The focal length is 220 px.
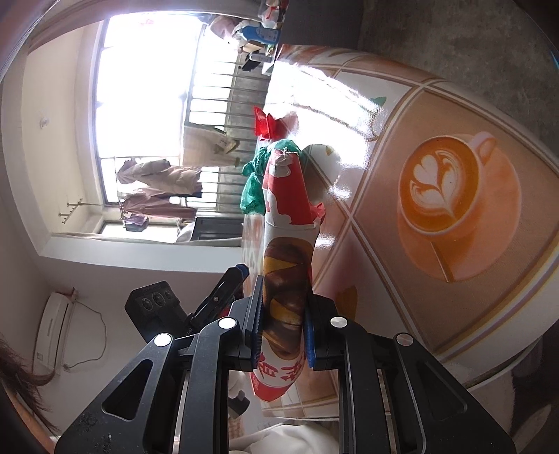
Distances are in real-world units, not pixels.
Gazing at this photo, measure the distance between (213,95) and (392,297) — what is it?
2486 mm

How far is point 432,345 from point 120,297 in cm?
200.3

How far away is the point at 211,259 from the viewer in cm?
156.0

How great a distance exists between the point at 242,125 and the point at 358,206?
7.999 ft

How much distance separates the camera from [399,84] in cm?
10.9

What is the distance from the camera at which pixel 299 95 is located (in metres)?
0.28

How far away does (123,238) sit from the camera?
146.2 cm

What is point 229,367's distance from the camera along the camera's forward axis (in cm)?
6.9

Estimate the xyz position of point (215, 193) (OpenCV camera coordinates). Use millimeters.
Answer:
(-903, -469, 2643)

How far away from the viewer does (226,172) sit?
2540 mm

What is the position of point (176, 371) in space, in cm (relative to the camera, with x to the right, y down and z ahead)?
(-4.1, 5.4, 6.1)

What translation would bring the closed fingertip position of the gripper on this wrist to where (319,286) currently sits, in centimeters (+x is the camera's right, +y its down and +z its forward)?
(3.3, 2.0, 7.8)

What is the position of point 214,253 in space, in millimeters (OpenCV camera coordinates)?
(-560, 187, 1623)

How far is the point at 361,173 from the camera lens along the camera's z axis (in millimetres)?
149

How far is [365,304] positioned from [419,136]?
114mm

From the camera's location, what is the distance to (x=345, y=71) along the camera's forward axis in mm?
167

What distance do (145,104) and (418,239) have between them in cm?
280.0

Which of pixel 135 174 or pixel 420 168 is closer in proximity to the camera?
pixel 420 168

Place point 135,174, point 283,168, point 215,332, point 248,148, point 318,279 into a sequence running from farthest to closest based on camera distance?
point 248,148, point 135,174, point 318,279, point 283,168, point 215,332

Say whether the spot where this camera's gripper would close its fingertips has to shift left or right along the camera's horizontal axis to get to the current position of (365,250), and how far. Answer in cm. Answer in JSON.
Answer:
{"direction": "right", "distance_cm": 5.5}

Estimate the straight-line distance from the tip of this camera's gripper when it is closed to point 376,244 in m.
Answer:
0.06

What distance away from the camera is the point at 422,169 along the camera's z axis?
95 mm

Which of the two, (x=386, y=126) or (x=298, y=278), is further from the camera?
(x=386, y=126)

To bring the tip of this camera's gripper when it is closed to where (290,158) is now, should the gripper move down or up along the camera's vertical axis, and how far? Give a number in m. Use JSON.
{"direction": "up", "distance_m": 0.069}

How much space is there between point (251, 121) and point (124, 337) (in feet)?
8.32

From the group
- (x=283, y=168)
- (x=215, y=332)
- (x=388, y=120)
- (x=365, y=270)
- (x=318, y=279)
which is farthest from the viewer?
(x=318, y=279)

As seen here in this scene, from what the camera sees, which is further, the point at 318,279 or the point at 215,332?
the point at 318,279
